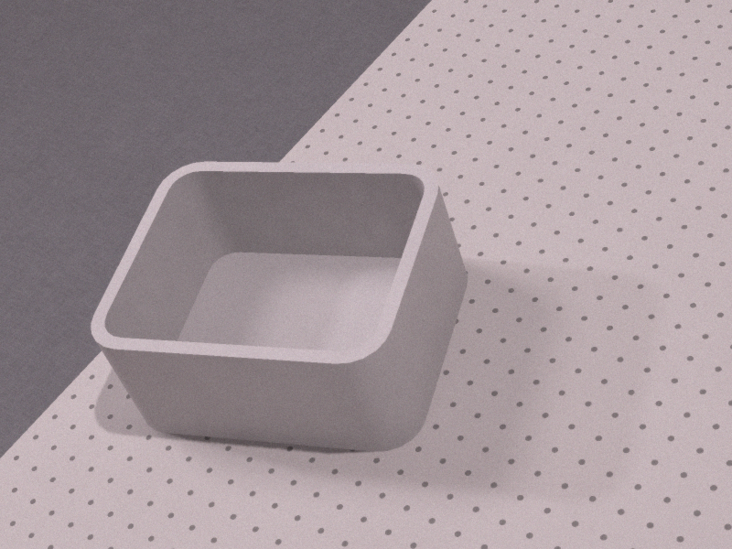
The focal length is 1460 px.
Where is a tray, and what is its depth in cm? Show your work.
Pixel: (290, 292)
Edge pixels: (110, 282), (457, 313)
Size in pixels = sqrt((457 - 110)^2 + (313 - 282)^2) = 348 px
Actual size: about 11.0 cm
Distance from the camera = focal length * actual size / size in pixels = 1460 * 11.0 / 348 = 46.1 cm
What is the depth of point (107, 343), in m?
0.439
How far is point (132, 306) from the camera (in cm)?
46.1
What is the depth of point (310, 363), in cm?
41.3
